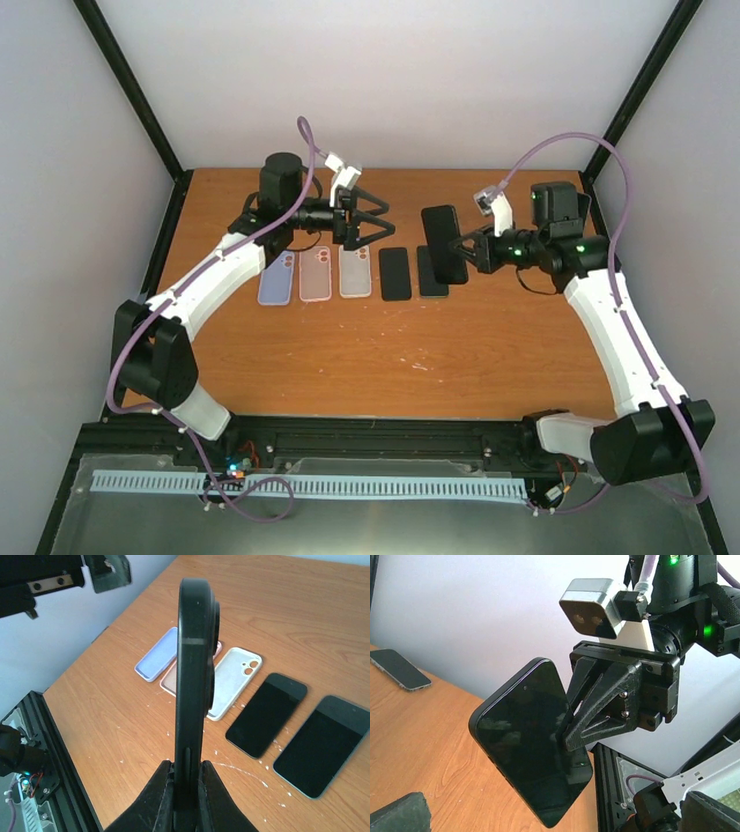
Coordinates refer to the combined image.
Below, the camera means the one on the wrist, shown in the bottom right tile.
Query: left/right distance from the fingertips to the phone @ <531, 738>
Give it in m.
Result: For the phone @ <531, 738>: 0.015 m to the left.
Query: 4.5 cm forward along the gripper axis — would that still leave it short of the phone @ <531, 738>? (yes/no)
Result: Yes
